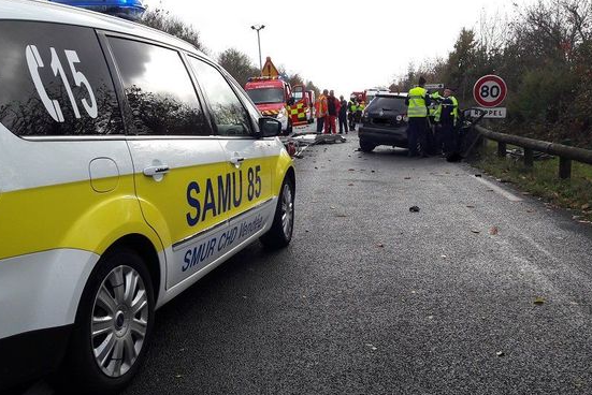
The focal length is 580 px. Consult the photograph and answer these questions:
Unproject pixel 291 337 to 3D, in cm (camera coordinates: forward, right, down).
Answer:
(370, -3, 89)

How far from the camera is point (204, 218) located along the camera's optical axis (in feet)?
12.6

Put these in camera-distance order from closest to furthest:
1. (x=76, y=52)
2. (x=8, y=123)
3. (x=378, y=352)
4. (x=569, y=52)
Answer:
1. (x=8, y=123)
2. (x=76, y=52)
3. (x=378, y=352)
4. (x=569, y=52)

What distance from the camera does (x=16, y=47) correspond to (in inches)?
97.5

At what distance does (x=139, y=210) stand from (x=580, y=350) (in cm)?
267

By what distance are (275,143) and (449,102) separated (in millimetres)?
10216

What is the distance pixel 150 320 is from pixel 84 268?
757 mm

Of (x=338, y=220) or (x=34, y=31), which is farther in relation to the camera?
(x=338, y=220)

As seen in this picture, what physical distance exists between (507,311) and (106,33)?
10.5ft

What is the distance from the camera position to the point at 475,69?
3439 centimetres

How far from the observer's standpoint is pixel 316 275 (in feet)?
16.6

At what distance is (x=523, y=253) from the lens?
225 inches

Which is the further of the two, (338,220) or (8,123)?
(338,220)

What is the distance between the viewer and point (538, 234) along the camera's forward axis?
6529mm

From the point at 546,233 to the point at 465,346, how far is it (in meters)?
3.53

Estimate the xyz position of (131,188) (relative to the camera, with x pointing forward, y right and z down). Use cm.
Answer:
(298, -84, -5)

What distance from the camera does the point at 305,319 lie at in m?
4.02

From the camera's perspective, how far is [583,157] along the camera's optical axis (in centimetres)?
884

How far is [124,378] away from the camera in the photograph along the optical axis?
9.68 feet

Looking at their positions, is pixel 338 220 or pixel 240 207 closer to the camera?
pixel 240 207

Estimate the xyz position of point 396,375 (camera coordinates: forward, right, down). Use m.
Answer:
(3.19, 0.55, 0.97)

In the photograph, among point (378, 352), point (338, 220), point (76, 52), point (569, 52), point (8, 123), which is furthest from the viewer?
point (569, 52)

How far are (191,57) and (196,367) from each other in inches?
89.9
